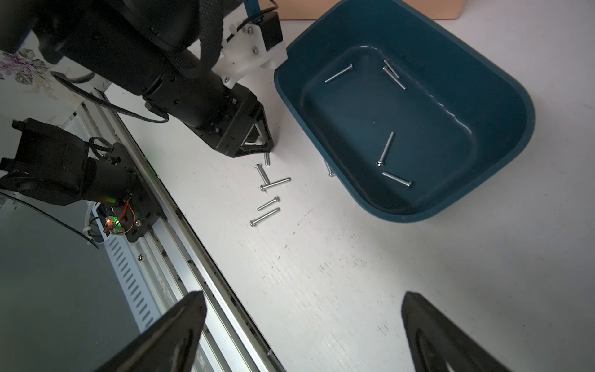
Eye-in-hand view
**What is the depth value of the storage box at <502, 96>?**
It's about 18.9 centimeters away.

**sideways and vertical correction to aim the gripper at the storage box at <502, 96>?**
Shift it 18.3 centimeters to the right and 7.0 centimeters up.

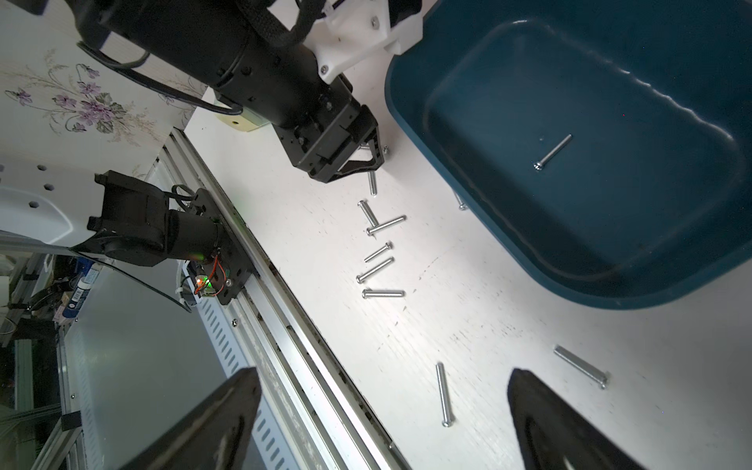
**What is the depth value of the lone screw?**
It's about 22.1 centimeters away.

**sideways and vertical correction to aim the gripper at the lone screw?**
Shift it 5.4 centimeters to the right and 12.3 centimeters down.

